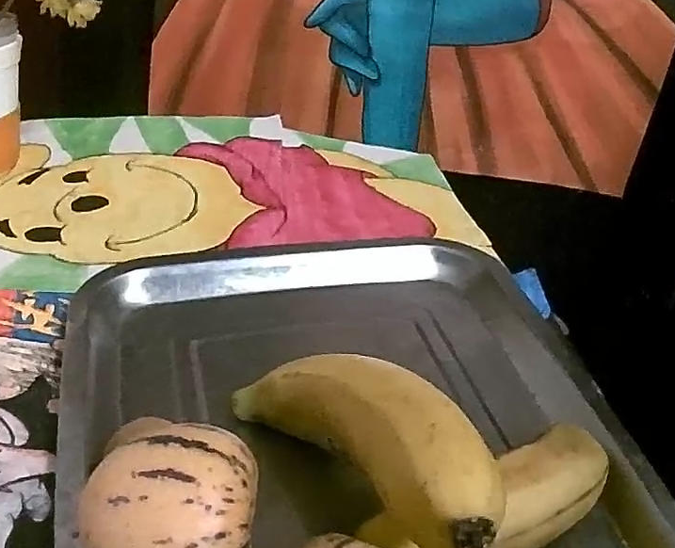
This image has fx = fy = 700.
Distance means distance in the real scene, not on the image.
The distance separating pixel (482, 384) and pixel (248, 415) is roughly 3.9 in.
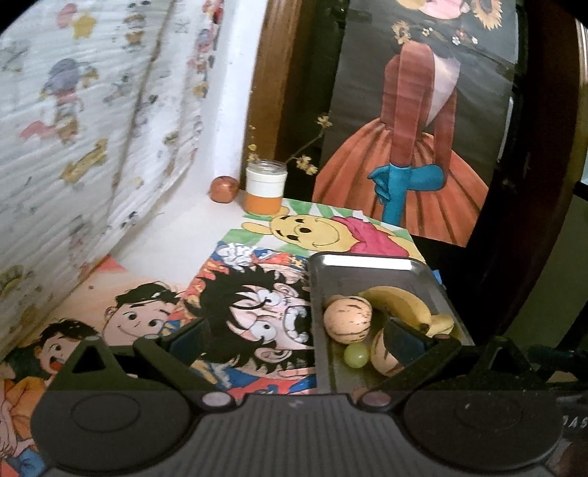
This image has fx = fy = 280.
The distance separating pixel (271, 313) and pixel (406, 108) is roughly 28.9 in.
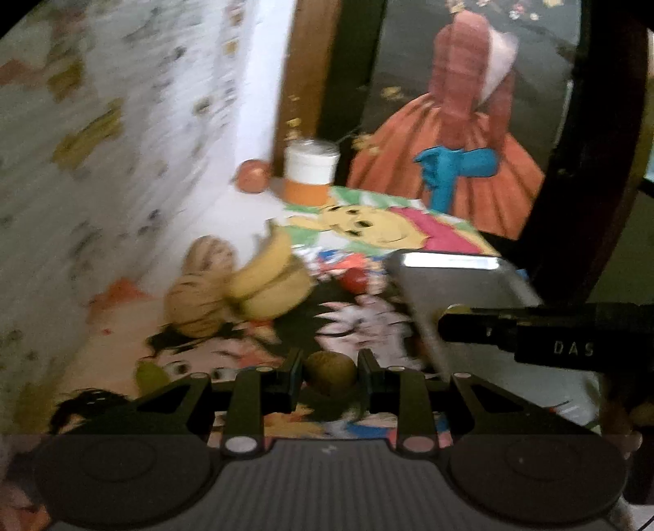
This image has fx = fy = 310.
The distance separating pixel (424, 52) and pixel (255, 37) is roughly 17.1 in.
